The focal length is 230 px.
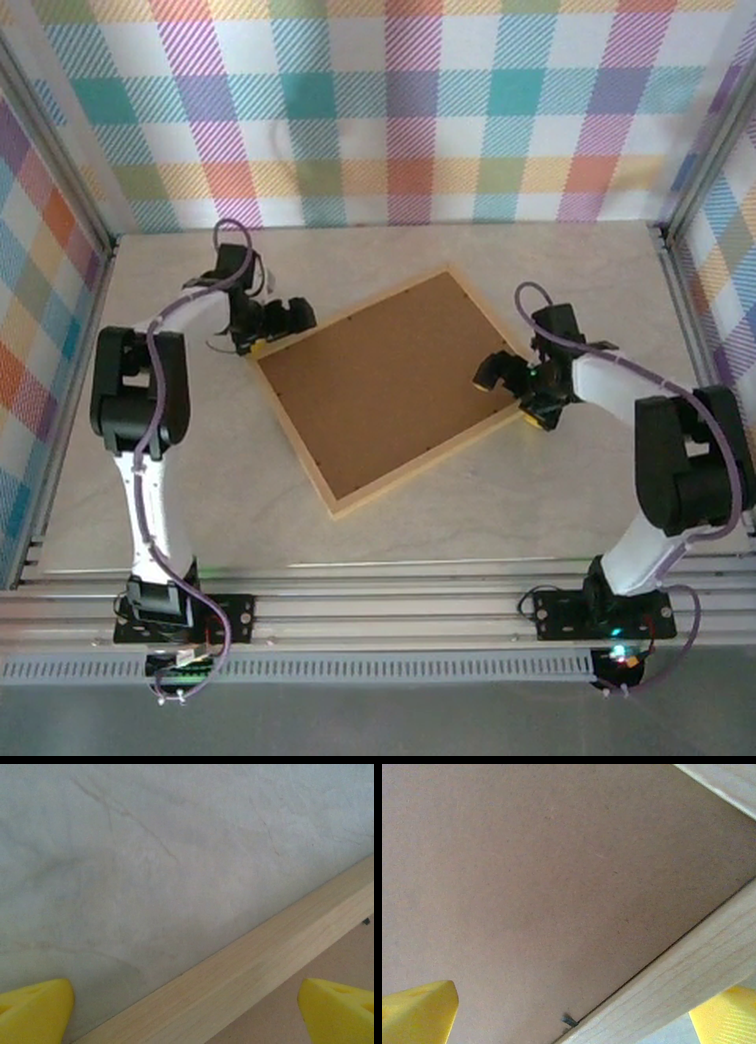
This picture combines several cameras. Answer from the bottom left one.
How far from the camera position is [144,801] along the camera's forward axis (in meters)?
0.097

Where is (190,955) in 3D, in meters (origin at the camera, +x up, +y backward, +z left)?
(-0.026, -0.115, -0.004)

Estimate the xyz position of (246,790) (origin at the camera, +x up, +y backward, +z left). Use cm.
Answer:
(5.8, -11.6, -3.2)

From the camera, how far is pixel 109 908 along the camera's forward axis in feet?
0.316

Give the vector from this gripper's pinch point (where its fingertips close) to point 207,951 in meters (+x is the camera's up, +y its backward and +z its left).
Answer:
(0.011, -0.026, -0.012)

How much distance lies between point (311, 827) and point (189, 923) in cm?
9.6

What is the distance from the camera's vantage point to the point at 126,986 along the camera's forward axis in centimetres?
10.3

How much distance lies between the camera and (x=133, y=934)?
0.102 metres

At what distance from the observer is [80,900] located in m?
0.092

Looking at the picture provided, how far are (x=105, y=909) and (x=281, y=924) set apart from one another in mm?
87

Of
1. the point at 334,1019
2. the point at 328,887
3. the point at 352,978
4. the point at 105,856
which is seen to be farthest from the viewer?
the point at 352,978

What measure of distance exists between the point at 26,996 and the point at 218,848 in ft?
0.323

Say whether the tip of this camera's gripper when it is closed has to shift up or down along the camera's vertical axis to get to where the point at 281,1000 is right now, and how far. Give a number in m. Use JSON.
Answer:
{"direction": "down", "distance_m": 0.025}

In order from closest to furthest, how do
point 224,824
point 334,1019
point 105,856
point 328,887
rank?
point 334,1019 < point 105,856 < point 224,824 < point 328,887

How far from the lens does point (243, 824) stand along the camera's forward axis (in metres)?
0.118

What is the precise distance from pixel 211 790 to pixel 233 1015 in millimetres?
99

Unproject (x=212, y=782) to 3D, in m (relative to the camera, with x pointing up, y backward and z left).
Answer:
(0.058, -0.108, -0.014)

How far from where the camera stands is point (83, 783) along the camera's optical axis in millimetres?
87

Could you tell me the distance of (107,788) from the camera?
9.0 cm

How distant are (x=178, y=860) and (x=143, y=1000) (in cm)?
6.6

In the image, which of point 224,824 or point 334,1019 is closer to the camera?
point 334,1019

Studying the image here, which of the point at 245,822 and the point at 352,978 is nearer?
the point at 245,822

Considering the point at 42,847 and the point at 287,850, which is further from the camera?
the point at 287,850

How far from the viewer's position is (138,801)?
0.314 ft

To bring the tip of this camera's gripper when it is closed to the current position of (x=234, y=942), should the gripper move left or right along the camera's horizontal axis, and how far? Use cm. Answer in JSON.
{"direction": "right", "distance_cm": 2.6}

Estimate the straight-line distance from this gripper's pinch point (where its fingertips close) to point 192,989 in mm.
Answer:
3

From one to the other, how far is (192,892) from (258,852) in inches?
1.75
